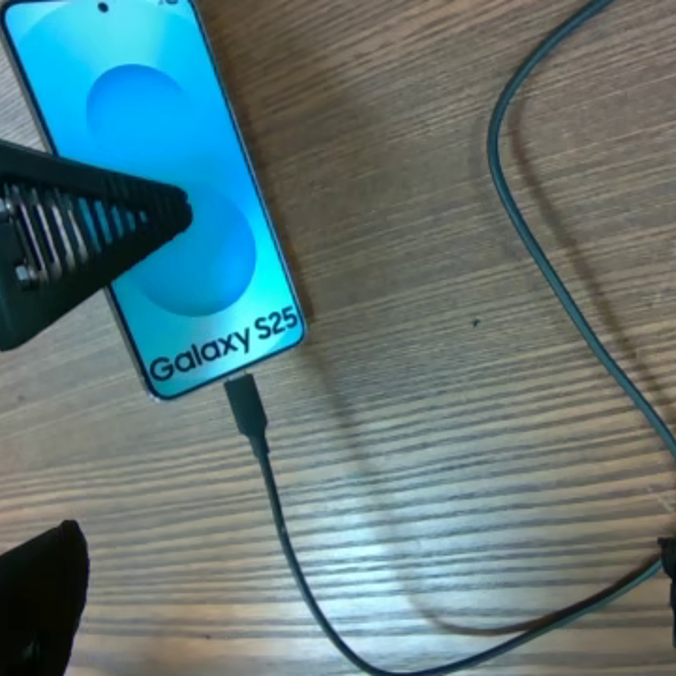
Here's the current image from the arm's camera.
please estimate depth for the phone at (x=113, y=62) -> 212 mm
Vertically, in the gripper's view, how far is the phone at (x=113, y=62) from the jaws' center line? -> 70 mm up
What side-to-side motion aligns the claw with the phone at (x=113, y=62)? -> 95 mm left
